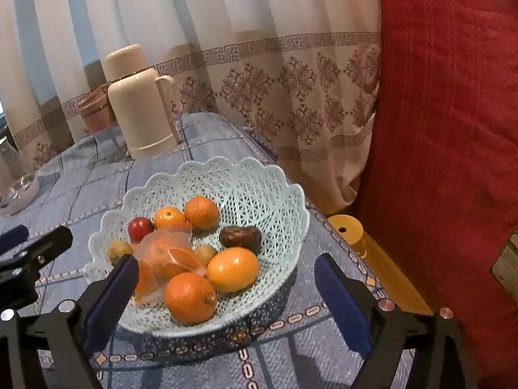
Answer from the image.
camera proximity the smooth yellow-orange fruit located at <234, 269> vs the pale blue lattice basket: smooth yellow-orange fruit
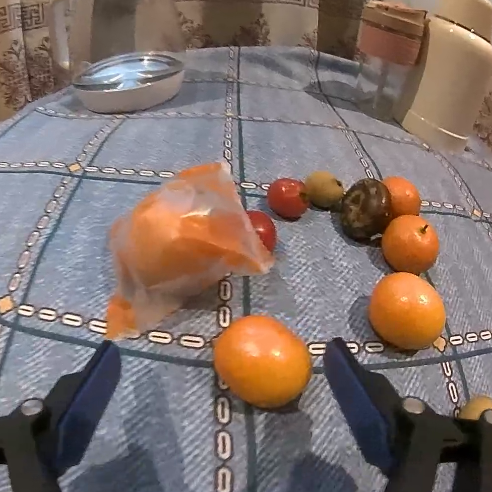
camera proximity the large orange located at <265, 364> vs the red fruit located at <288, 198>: large orange
